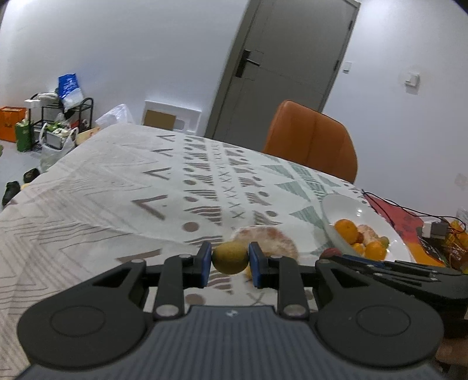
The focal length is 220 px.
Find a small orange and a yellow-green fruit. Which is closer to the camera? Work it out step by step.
Small orange: pixel (347, 229), depth ≈ 28.8 cm
Yellow-green fruit: pixel (230, 257), depth ≈ 13.1 cm
Depths: 13.1 < 28.8
Answer: yellow-green fruit
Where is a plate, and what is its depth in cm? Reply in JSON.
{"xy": [337, 206], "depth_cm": 36.9}
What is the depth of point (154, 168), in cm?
32.8
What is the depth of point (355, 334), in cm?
4.3
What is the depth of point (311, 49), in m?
1.373
